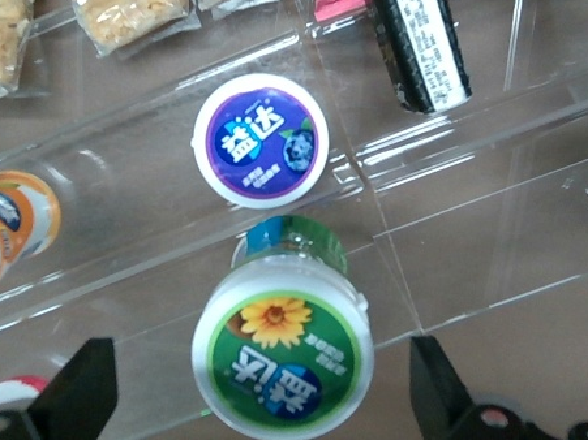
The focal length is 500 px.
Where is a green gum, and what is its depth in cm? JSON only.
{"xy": [280, 345], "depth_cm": 14.7}
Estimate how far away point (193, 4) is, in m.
0.316
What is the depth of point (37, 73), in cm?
36.3
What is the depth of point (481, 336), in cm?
39.1
